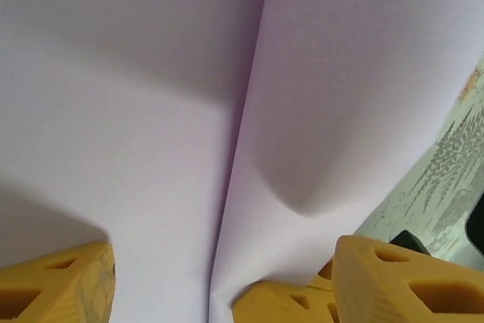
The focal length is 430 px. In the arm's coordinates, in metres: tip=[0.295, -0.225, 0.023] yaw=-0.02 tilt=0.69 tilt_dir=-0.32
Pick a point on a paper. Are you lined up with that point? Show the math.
Paper: pixel (143, 58)
Spot straight below the gripper: (178, 212)
Gap right in the image: about -0.004 m
Gap up in the image: about 0.046 m
Image right, in the arm's axes = (cos(yaw), sin(yaw)) = (cos(-0.02), sin(-0.02)) = (1.000, -0.020)
Image up, in the arm's axes = (-sin(yaw), cos(yaw)) = (0.020, 1.000)
Move = gap right * image right + gap up * image up = -0.004 * (1.000, -0.020) + 0.046 * (0.020, 1.000) = (-0.003, 0.046) m
Goal = tip + move = (0.295, -0.225) + (-0.003, 0.046) = (0.292, -0.179) m
Distance to move = sqrt((-0.003)^2 + 0.046^2) = 0.046 m
Lined up (within 0.02 m)? 0.046 >= 0.02, so no
